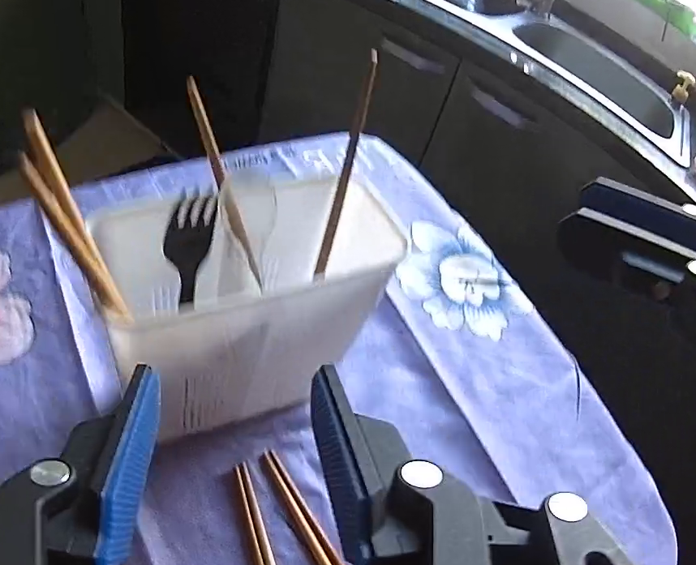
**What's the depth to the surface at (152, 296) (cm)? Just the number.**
24.5

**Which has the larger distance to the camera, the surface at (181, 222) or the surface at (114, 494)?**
surface at (181, 222)

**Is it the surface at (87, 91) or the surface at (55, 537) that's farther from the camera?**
surface at (87, 91)

